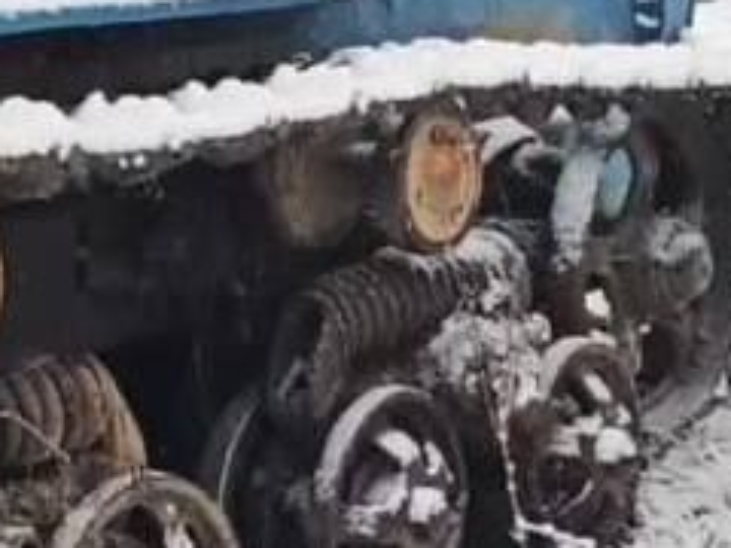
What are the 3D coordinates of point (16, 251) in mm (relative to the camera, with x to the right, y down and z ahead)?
(-671, -44, 4718)

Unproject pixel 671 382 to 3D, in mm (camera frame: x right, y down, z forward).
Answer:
(887, 313, 7077)

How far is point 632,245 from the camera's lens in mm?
6515

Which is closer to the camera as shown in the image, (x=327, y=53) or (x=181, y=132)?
(x=181, y=132)

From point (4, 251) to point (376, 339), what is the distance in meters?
1.01

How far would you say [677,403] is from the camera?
277 inches

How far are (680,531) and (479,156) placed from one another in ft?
4.06

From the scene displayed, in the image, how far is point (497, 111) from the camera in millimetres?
5468

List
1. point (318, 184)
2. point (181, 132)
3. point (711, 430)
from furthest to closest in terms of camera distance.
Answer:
point (711, 430) > point (318, 184) > point (181, 132)

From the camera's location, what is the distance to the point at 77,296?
16.1 feet

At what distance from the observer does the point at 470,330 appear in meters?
5.64

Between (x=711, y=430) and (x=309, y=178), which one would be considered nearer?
(x=309, y=178)

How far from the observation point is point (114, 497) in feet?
14.9

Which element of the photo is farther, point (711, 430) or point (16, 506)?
point (711, 430)

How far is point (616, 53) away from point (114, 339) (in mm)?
1487

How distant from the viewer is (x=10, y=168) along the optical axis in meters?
3.99

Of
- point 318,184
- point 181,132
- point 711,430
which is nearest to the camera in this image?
point 181,132

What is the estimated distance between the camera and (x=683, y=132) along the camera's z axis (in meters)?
6.81

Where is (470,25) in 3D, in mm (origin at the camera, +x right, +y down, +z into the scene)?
(252, -596, 5857)

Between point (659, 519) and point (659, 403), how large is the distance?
0.87 meters

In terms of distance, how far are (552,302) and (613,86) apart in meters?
0.67

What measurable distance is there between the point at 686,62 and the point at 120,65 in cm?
196

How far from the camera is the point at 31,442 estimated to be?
15.0 feet
